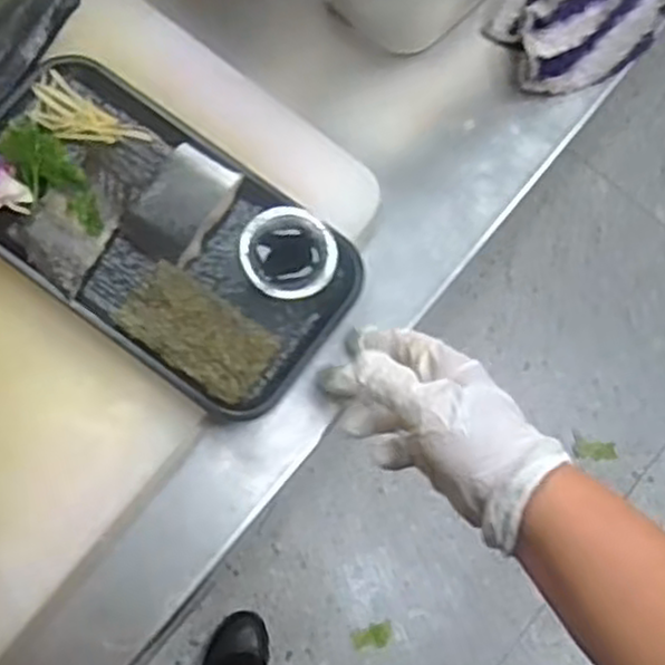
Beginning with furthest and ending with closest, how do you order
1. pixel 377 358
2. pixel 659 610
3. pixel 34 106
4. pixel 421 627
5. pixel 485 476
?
pixel 421 627 > pixel 34 106 > pixel 377 358 > pixel 485 476 > pixel 659 610

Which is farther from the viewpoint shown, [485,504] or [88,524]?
[88,524]

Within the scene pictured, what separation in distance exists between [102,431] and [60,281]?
0.294 ft

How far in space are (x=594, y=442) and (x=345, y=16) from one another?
0.992 meters

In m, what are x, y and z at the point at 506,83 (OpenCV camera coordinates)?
(0.120, -0.172, 0.598)

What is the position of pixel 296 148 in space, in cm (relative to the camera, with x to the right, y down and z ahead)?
(-2.4, -11.7, 54.2)

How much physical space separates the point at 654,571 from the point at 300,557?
3.128 ft

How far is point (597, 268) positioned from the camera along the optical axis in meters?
1.492

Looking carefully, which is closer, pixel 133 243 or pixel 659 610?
pixel 659 610

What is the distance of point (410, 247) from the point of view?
0.551 m

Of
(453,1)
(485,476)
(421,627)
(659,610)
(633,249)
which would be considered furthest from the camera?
(633,249)

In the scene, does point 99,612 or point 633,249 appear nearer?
point 99,612

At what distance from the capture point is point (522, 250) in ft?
4.826

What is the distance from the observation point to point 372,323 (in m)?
0.523

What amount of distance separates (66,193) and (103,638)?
256 millimetres

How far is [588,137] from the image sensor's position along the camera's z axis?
155.2 centimetres

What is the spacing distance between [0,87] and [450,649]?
1046 millimetres

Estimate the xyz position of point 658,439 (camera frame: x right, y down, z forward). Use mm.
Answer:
(541, 180, 1399)

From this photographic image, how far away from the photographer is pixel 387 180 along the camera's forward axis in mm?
558

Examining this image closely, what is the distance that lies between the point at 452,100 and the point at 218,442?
28.6 centimetres

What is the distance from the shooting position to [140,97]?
519mm

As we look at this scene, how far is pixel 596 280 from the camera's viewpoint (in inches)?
58.33

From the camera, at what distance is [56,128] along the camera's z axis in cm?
50.1
